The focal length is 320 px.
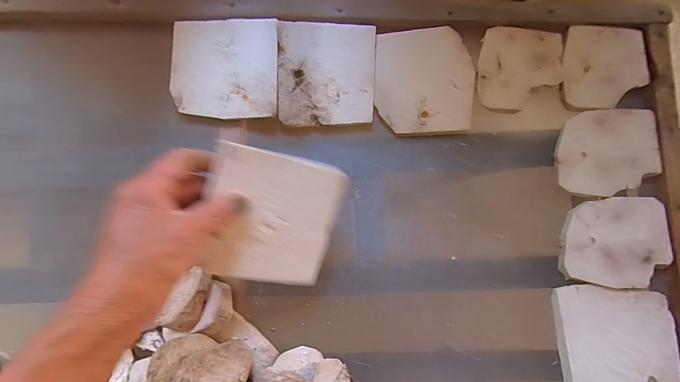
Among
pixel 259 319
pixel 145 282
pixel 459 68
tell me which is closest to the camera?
pixel 145 282

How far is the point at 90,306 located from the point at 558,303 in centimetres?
41.1

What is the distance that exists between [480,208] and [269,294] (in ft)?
0.82

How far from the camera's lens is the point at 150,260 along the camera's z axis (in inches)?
7.62

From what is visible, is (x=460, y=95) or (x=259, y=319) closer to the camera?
(x=259, y=319)

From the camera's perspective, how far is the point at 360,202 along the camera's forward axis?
36.0cm

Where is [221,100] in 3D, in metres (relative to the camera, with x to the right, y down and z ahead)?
(-0.126, -0.097, 0.342)

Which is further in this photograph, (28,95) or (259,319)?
(28,95)

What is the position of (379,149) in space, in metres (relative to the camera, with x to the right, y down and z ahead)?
(0.046, -0.048, 0.370)

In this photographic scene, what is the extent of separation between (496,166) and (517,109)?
68mm

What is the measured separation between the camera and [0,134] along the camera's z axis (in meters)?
0.38

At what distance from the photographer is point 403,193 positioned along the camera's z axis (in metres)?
0.36

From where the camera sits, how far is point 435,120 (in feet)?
1.21

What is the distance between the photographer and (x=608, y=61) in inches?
14.02

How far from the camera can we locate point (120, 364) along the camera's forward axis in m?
0.31

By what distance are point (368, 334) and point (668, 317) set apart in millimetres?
311

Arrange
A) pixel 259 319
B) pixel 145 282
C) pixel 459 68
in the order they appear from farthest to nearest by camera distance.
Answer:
pixel 459 68 → pixel 259 319 → pixel 145 282

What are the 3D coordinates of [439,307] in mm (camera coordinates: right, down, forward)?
(108, 126, 346)

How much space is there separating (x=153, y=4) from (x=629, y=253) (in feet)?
1.89

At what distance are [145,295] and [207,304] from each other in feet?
0.40

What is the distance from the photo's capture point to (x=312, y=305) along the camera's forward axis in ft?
1.10

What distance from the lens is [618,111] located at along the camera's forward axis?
1.170ft

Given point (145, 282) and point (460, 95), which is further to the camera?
point (460, 95)
